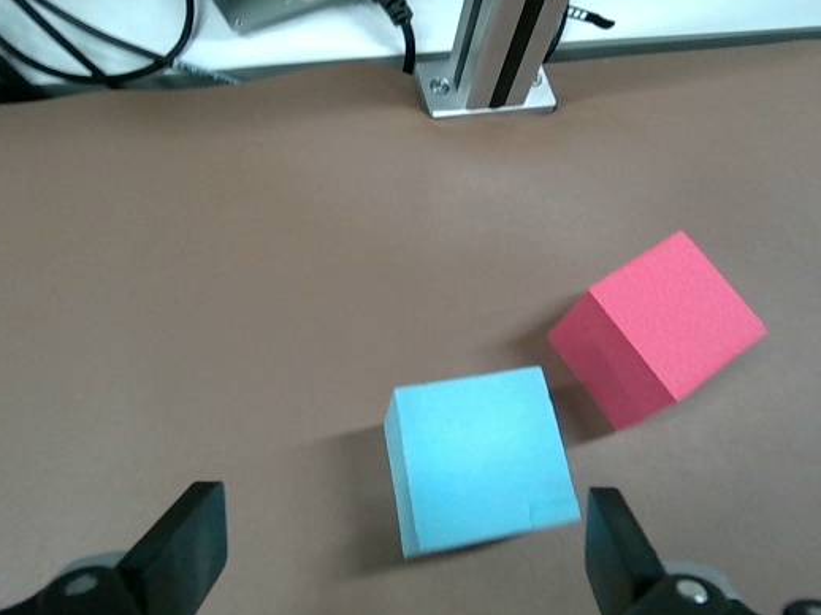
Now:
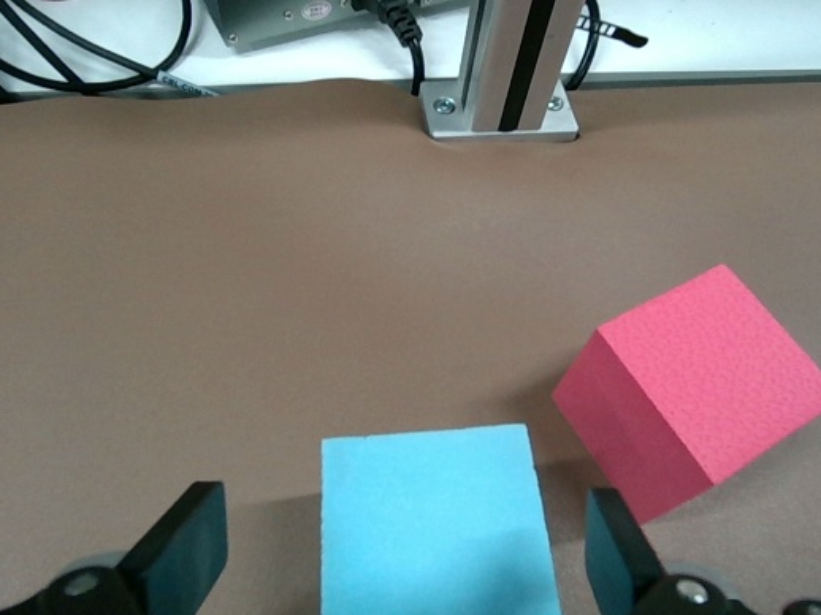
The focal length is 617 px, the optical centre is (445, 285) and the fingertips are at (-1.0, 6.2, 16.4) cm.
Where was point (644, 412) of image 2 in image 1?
[625, 351]
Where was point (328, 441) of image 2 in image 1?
[399, 389]
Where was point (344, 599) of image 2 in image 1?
[425, 499]
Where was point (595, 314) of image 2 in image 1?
[579, 267]
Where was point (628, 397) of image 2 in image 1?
[612, 339]
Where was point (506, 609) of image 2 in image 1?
[538, 499]
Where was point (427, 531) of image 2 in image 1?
[478, 450]
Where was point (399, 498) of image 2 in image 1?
[455, 428]
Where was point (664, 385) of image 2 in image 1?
[639, 330]
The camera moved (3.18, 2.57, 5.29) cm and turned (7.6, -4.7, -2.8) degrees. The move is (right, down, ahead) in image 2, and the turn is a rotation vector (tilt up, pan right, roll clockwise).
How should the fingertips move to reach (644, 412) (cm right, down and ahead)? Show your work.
Match in image 1: (625, 351)
Lens distortion: small
Corrected for the turn = (625, 351) rotated by (-7.6, 4.7, 2.8) degrees = (681, 449)
Parallax in x = 681 - 644 = 37 px
Pixels from centre = 681 - 445 = 236 px
Depth = (focal length × move right - pixels from centre × move ahead) / parallax = (617 × 3.18 - 236 × 5.29) / 37 = (1962.06 - 1248.44) / 37 = 713.62 / 37 = 19.3 cm
Right of the camera = (x - centre x) × depth / focal length = (644 - 445) × 19.3 / 617 = 6.2 cm
Down from the camera = (y - centre y) × depth / focal length = (412 - 285) × 19.3 / 617 = 4.0 cm
From the fingertips = (right, down, depth) - fingertips = (6.2, 4.0, 19.3) - (-1.0, 6.2, 16.4) = (7.2, -2.2, 2.9) cm
Is that point where the fingertips would close? no
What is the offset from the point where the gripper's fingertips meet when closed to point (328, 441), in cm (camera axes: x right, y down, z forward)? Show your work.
Match in image 1: (399, 389)
Lens distortion: small
Corrected for the turn = (399, 389) rotated by (-7.6, 4.7, 2.8) degrees = (442, 474)
Parallax in x = 442 - 328 = 114 px
Pixels from centre = 442 - 445 = -3 px
Depth = (focal length × move right - pixels from centre × move ahead) / parallax = (617 × 3.18 - (-3) × 5.29) / 114 = (1962.06 - (-15.87)) / 114 = 1977.93 / 114 = 17.4 cm
Right of the camera = (x - centre x) × depth / focal length = (328 - 445) × 17.4 / 617 = -3.3 cm
Down from the camera = (y - centre y) × depth / focal length = (441 - 285) × 17.4 / 617 = 4.4 cm
From the fingertips = (right, down, depth) - fingertips = (-3.3, 4.4, 17.4) - (-1.0, 6.2, 16.4) = (-2.3, -1.8, 1.0) cm
Is that point where the fingertips would close? maybe
